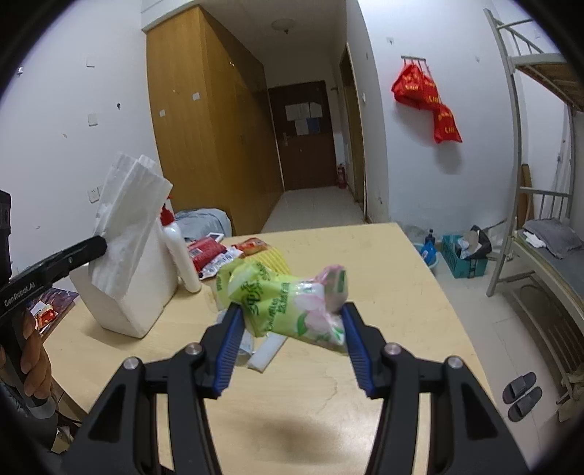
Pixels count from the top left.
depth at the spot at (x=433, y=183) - 54.8 in
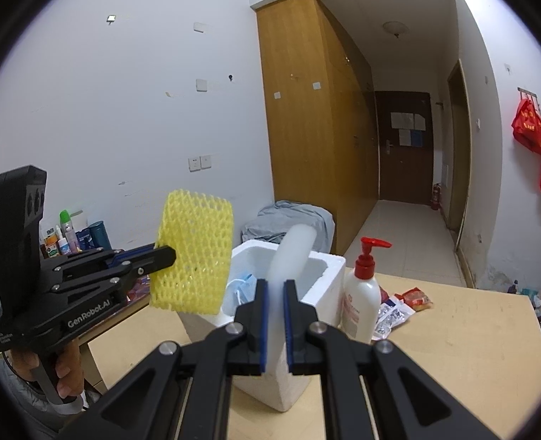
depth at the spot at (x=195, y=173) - 50.1 in
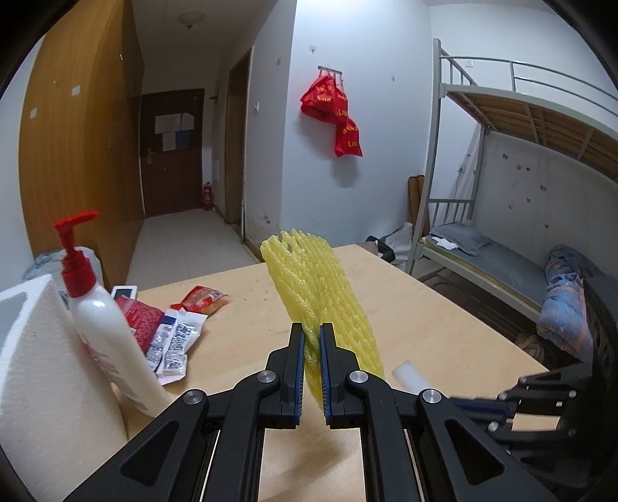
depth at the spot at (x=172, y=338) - 9.7 in
